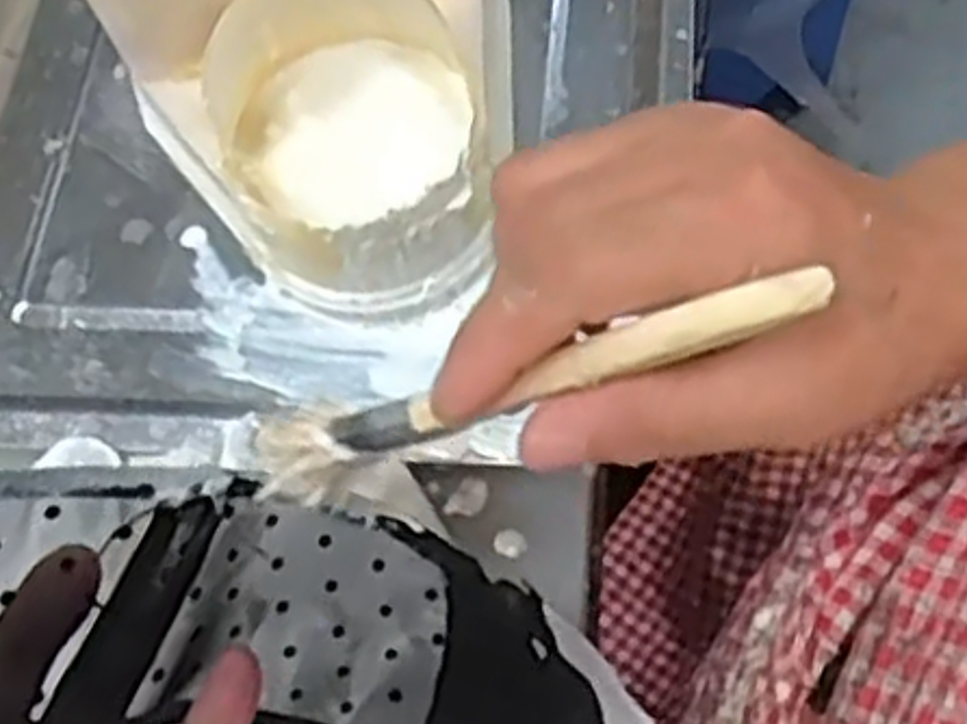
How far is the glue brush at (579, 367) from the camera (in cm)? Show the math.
Edge pixels: (262, 470), (833, 295)
Actual size across the view ≈ 13.2 cm
Size in pixels = √((833 - 262)² + (470 - 295)²) = 597 px
Focal length ≈ 1280 px
Depth = focal length · actual size / size in pixels = 1280 · 13.2 / 597 = 28.3 cm
